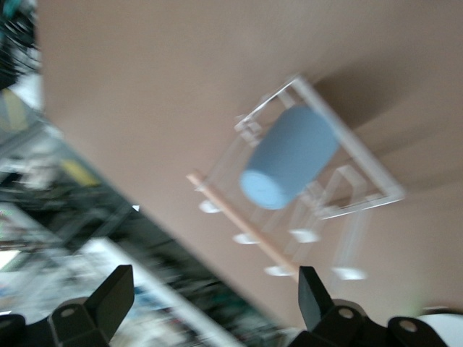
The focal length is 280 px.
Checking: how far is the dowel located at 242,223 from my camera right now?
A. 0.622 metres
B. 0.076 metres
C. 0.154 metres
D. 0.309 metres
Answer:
D
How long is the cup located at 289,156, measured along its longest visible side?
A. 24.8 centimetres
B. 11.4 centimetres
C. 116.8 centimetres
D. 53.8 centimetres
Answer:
B
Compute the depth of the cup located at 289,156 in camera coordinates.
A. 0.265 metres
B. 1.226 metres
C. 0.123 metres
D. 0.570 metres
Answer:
A
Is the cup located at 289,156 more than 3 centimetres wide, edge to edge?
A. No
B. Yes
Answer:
B
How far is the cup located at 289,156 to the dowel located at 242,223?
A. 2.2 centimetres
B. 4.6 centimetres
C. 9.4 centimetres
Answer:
C
